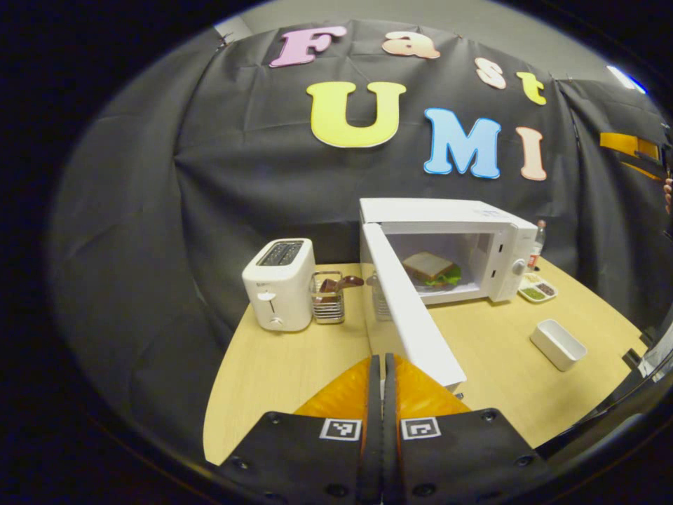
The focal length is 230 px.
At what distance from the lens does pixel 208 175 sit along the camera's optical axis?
0.687 meters

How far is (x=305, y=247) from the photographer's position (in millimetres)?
596

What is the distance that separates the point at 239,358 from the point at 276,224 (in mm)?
513

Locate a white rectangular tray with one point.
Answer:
[558,344]

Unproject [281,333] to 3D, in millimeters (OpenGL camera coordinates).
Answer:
(-146, -227, -521)

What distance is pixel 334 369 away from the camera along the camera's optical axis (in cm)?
40.8

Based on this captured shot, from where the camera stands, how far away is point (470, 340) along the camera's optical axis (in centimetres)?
41.9

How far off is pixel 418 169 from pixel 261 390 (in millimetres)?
876

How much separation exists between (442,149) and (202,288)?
3.945 ft

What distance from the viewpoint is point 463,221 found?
43.7 centimetres

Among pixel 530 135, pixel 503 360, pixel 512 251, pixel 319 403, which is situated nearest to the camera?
pixel 319 403

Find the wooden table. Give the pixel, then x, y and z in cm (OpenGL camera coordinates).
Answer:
(266, 372), at (-16.2, -28.2, -40.0)

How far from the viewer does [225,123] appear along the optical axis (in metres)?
0.623

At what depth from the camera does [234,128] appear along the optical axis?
0.634 meters

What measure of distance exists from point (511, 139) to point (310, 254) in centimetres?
99.4

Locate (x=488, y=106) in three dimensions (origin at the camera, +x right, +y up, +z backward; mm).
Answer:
(589, 717, -585)

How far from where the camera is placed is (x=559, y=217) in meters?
0.717

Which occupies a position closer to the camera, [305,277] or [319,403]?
[319,403]

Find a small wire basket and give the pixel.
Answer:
(327, 298)

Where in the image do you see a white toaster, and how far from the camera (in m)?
(278,283), 0.463 m

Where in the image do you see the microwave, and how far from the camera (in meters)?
(491,245), 0.477 meters

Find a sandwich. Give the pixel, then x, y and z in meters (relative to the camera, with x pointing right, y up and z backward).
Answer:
(431, 270), at (0.286, -0.062, -0.633)

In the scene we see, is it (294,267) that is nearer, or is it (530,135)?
(294,267)
